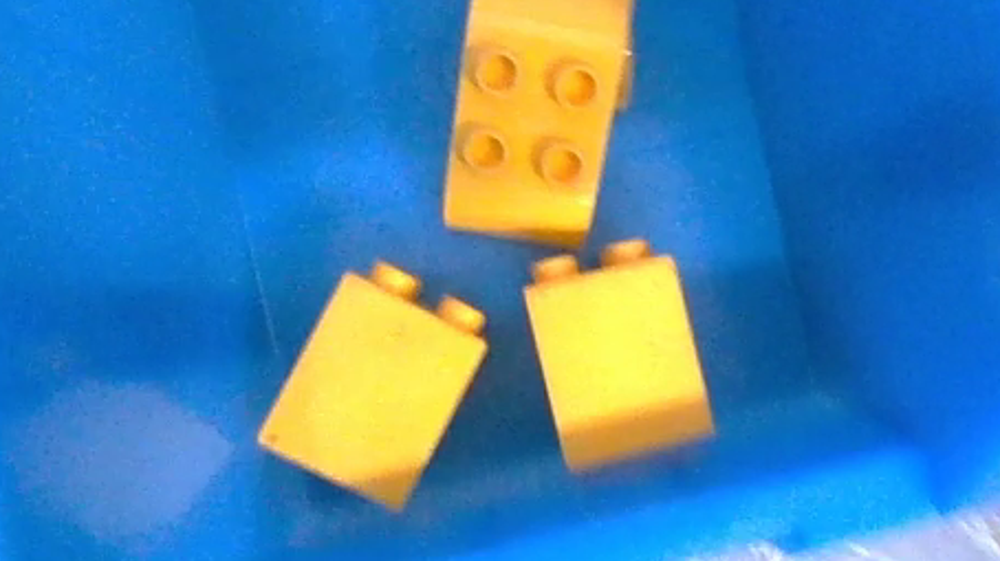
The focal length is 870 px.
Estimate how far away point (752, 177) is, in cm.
21.2
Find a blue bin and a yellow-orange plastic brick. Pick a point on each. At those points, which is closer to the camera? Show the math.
Blue bin: at (917, 146), depth ≈ 14.1 cm
Yellow-orange plastic brick: at (379, 381), depth ≈ 17.2 cm
Compare the depths: 14.1 < 17.2
Answer: blue bin
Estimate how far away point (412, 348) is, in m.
0.17
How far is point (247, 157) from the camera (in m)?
0.20
